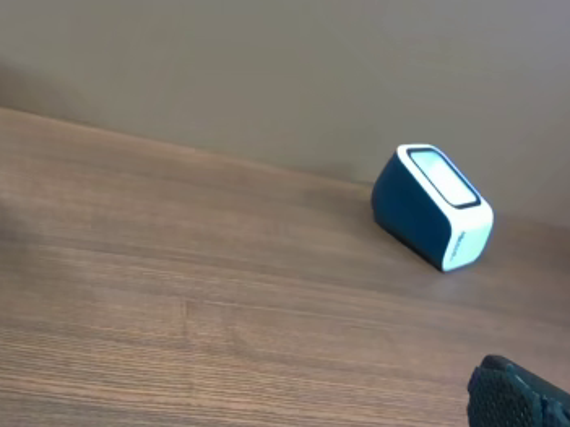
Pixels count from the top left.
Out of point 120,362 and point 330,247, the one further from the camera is point 330,247.
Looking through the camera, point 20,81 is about 54.3 cm away.
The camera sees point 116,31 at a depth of 53.7 cm.
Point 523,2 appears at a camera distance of 61.5 cm.
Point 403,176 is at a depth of 57.0 cm.
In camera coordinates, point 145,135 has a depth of 60.8 cm.
